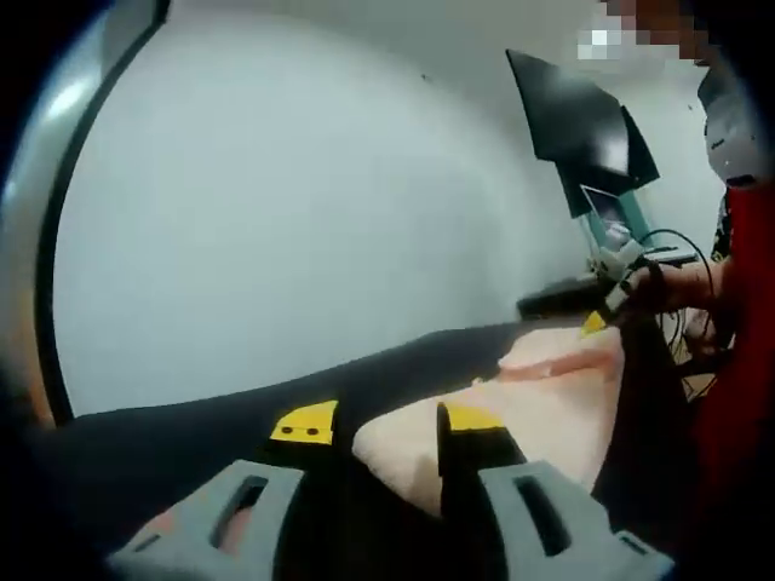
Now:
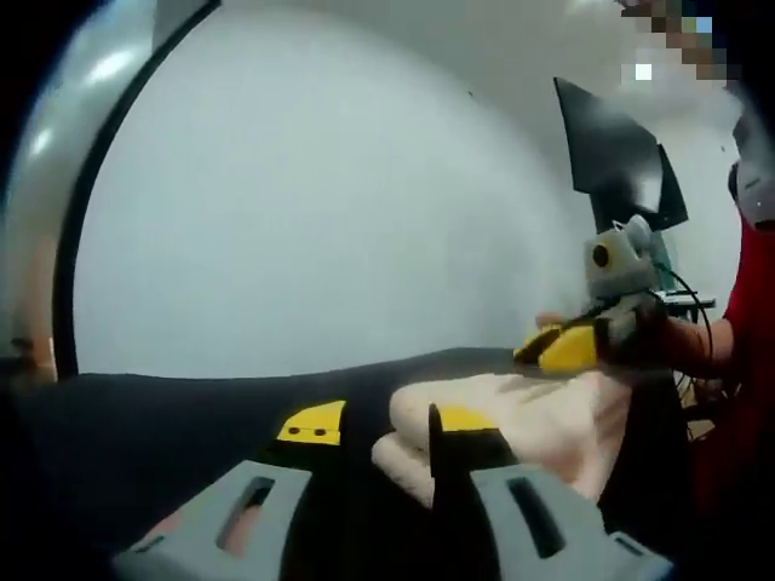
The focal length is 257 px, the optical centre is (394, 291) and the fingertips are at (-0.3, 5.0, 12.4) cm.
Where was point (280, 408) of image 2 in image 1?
[273, 410]
